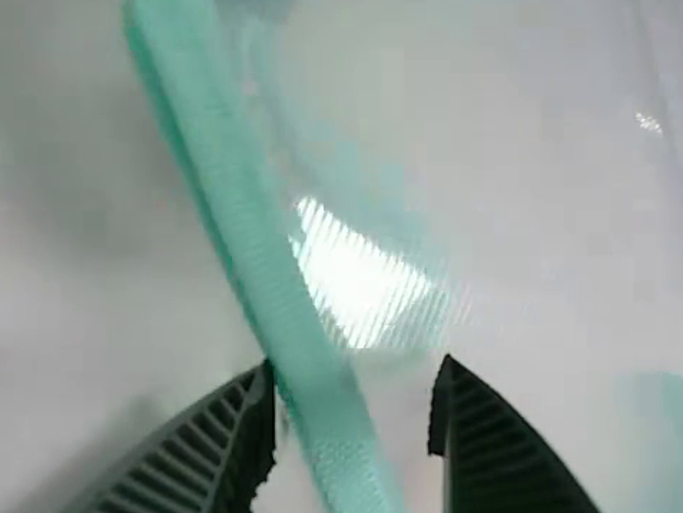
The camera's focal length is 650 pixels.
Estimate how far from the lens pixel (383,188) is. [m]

Approximately 0.18 meters.

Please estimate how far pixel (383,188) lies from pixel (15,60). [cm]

Approximately 10 centimeters.

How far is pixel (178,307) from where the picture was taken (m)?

Approximately 0.15 meters.

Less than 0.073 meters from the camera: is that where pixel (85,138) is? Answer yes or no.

No.

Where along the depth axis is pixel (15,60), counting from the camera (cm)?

Approximately 13 centimeters.

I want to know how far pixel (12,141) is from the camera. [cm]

Approximately 14 centimeters.

